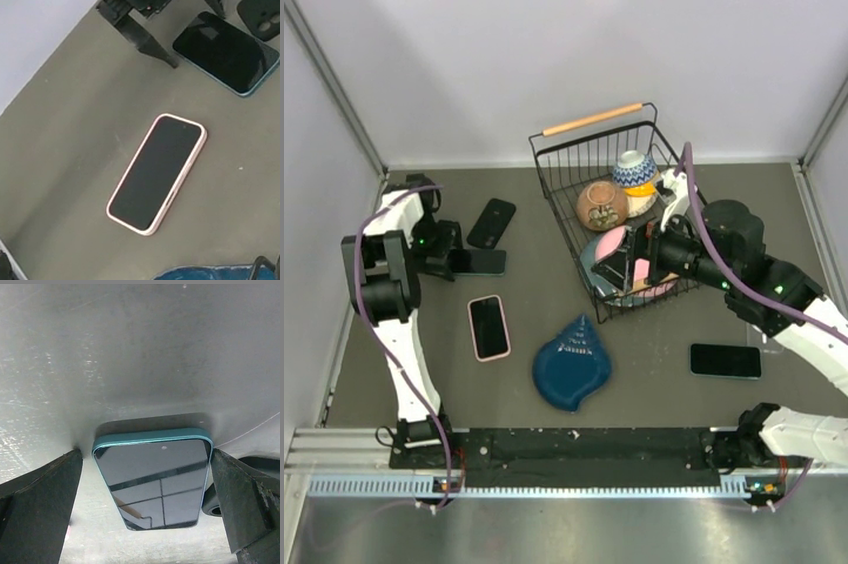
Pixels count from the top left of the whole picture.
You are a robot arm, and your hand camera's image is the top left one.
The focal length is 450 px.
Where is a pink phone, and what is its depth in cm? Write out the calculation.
Pixel: (157, 174)
Opposite edges: (126, 226), (186, 119)
Apparent size = √((186 − 126)² + (226 − 119)²) = 123 px
Actual size ≈ 15.3 cm
Depth = focal length × actual size / apparent size = 450 × 15.3 / 123 = 56.0 cm
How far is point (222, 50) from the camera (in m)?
0.576
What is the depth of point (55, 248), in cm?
59.4
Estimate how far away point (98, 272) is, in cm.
55.0
